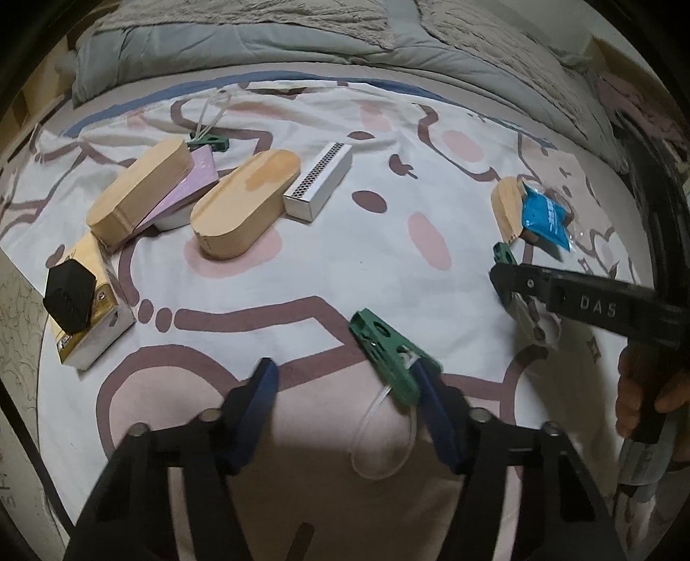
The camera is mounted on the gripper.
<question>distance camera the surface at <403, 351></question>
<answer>I'd estimate 122 mm.</answer>
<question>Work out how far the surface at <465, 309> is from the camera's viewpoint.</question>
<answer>The surface at <465, 309> sits about 152 mm away.</answer>
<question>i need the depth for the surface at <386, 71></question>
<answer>I'd estimate 409 mm.</answer>
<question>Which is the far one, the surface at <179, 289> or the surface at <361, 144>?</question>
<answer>I'd go with the surface at <361, 144>.</answer>
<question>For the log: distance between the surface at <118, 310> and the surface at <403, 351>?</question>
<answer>~149 mm</answer>
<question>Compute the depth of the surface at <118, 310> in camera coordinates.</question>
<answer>102 mm or so.</answer>
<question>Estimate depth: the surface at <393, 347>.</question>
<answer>Approximately 120 mm.</answer>
